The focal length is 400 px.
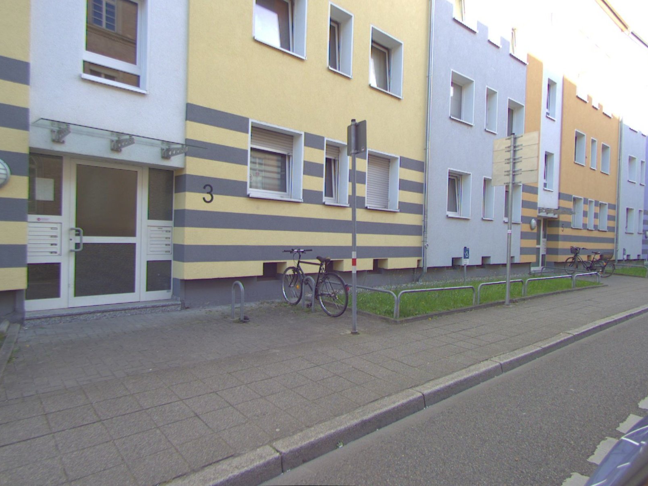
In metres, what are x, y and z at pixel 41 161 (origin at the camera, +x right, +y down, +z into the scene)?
(-3.93, -1.09, 5.45)

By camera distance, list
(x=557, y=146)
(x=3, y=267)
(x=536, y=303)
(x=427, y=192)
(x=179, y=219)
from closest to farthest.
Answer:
(x=3, y=267) → (x=179, y=219) → (x=536, y=303) → (x=427, y=192) → (x=557, y=146)

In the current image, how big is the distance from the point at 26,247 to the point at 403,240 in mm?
7968

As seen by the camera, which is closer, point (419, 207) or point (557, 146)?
point (419, 207)

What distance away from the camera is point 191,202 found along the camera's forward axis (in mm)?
6499

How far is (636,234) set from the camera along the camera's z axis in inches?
904

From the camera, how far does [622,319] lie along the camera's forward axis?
7988 millimetres

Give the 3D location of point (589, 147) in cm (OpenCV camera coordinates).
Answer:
(1196, -414, 1850)

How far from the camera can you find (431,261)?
11301mm

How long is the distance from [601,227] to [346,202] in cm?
1691

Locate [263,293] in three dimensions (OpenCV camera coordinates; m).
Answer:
(-1.18, 0.93, 7.70)

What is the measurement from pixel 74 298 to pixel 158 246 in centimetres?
142

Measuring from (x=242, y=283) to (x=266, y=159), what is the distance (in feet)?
9.91

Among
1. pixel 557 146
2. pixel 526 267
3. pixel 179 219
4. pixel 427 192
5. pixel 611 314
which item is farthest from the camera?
pixel 557 146

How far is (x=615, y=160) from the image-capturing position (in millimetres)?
20839

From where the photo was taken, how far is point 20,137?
4922mm

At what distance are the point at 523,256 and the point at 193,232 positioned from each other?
12471 mm

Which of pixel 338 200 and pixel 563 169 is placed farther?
pixel 563 169

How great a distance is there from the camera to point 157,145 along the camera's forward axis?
6.16 metres

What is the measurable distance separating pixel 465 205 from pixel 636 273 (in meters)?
9.77

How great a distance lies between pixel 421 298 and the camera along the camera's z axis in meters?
7.28

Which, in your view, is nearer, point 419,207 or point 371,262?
point 371,262

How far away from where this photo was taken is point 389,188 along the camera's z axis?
10418 millimetres
